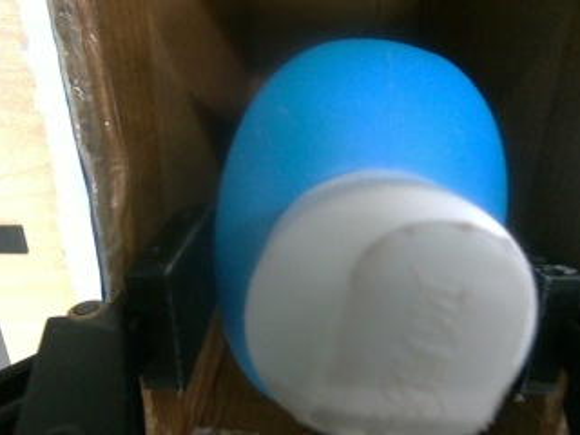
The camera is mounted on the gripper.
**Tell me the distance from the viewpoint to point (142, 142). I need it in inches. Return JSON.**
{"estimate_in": 3.2}

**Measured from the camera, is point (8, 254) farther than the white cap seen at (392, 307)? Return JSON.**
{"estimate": true}

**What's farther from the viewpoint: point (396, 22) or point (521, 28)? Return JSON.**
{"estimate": "point (396, 22)"}

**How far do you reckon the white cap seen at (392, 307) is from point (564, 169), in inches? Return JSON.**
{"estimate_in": 2.3}

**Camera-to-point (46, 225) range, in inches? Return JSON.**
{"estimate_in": 10.8}

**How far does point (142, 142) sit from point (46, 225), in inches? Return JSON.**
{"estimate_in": 9.4}

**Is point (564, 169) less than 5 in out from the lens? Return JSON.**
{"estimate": true}

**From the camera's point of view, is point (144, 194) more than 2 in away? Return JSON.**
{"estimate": true}

